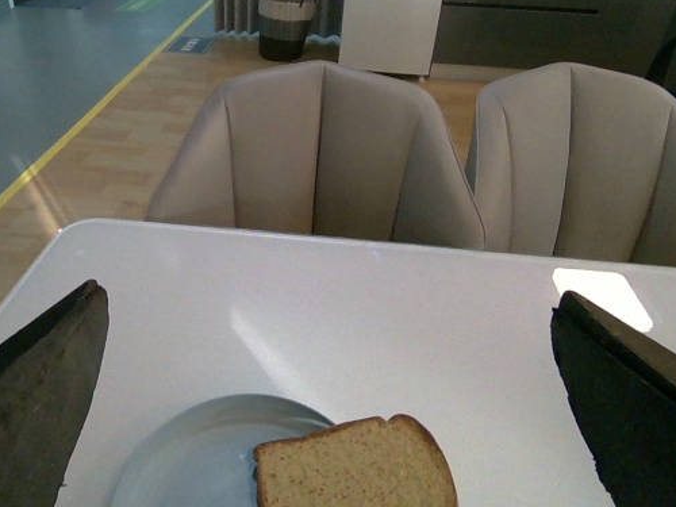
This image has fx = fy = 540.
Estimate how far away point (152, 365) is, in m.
0.54
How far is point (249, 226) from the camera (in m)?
0.87
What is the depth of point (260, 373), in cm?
53.4
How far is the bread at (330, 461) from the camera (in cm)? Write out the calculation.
Real span ≈ 14.4 cm
Edges: (256, 461), (446, 461)
Span in the image = 446 - 256 = 190 px
Depth = focal length · real span / span in the image = 540 · 14.4 / 190 = 40.9 cm
